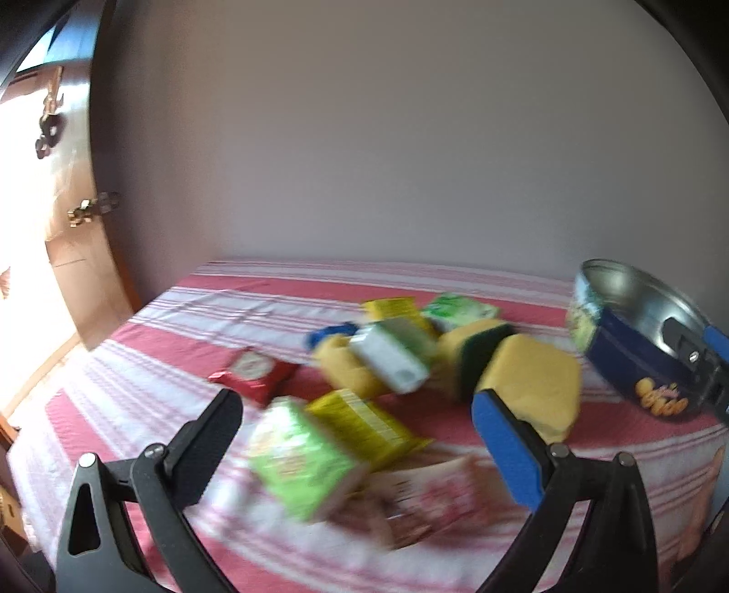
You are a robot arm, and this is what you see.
Which one is farther, camera-wise: the yellow packet at (365, 424) or the red sachet at (253, 372)?
The red sachet.
Is the camera closer to the white-green box at (392, 356) than to the pink packet at (433, 497)?
Nope.
Tell me: the green packet at (301, 456) or the red-and-white striped cloth at (151, 361), which is nearer the camera?
The green packet.
Depth reading at the spot at (309, 298) in cm? Round it. Don't use digits.
Thirty-four centimetres.
